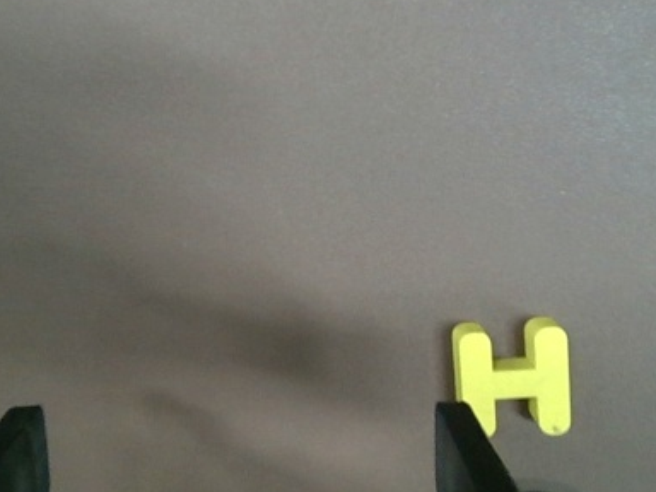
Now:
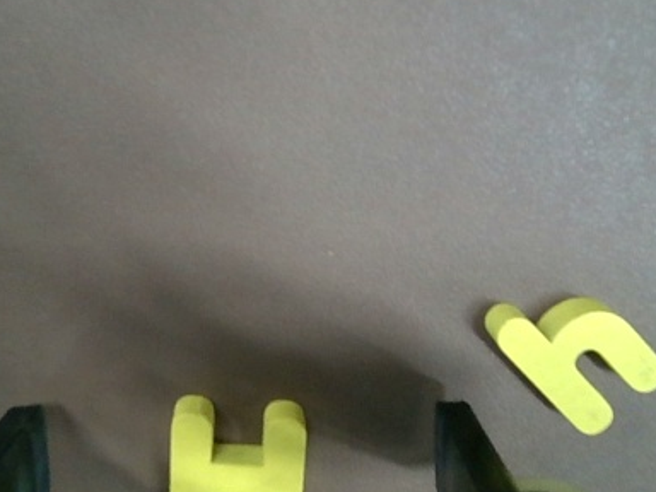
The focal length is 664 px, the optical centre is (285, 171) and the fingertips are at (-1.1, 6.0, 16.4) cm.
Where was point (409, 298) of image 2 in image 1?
[627, 219]
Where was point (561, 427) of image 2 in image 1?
out of view
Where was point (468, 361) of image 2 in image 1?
out of view
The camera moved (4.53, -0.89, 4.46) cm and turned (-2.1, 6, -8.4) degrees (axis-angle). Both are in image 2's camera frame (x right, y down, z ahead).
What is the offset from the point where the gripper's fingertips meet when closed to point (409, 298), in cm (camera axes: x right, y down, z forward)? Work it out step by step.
In image 1: (627, 219)
Lens distortion: small
Corrected for the turn = (627, 219) rotated by (2.1, -6, 8.4) degrees = (534, 235)
Disparity in x = 534 - 409 = 125 px
Pixels from centre = 534 - 285 = 249 px
Depth = (focal length * move right - pixels from centre * move ahead) / disparity = (664 * 4.53 - 249 * 4.46) / 125 = (3007.92 - 1110.54) / 125 = 1897.38 / 125 = 15.2 cm
Right of the camera = (x - centre x) * depth / focal length = (409 - 285) * 15.2 / 664 = 2.8 cm
Down from the camera = (y - centre y) * depth / focal length = (298 - 171) * 15.2 / 664 = 2.9 cm
Offset = (right, down, depth) - fingertips = (2.8, 2.9, 15.2) - (-1.1, 6.0, 16.4) = (3.9, -3.1, -1.2) cm
Would the fingertips close on that exact spot? no
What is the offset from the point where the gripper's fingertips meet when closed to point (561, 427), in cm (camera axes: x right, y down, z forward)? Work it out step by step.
In image 1: out of view, so can't triangulate
Depth by eye ~ 14.9 cm
Right of the camera = (x - centre x) * depth / focal length = (561 - 285) * 14.9 / 664 = 6.2 cm
Down from the camera = (y - centre y) * depth / focal length = (427 - 171) * 14.9 / 664 = 5.7 cm
Offset = (right, down, depth) - fingertips = (6.2, 5.7, 14.9) - (-1.1, 6.0, 16.4) = (7.3, -0.3, -1.5) cm
Would the fingertips close on that exact spot? no
